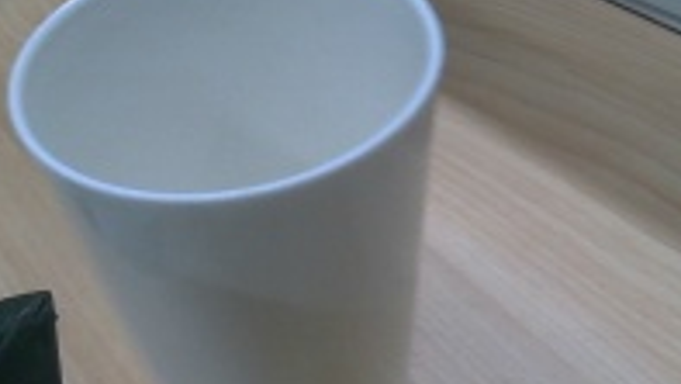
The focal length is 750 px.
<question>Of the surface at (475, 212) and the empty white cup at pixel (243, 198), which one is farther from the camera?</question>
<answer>surface at (475, 212)</answer>
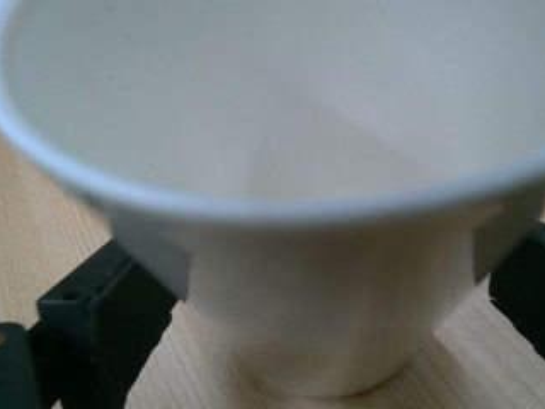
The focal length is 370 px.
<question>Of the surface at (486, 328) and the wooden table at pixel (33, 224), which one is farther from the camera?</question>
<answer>wooden table at pixel (33, 224)</answer>
